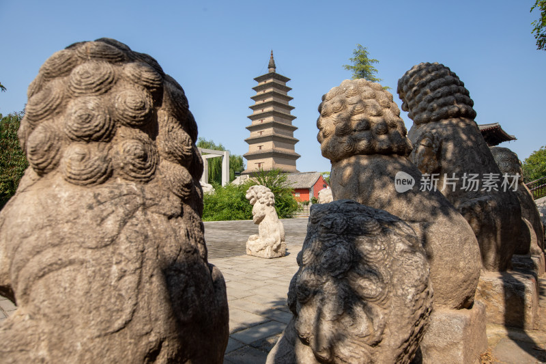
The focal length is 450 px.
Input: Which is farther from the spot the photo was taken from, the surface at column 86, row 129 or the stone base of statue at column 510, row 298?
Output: the stone base of statue at column 510, row 298
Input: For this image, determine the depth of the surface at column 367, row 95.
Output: 11.6 feet
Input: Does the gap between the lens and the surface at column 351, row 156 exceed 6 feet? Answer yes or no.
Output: yes
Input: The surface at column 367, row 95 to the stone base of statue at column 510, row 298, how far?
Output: 6.8 feet
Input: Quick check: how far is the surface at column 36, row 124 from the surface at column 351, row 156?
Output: 7.1 feet
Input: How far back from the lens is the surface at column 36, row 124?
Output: 8.9 feet
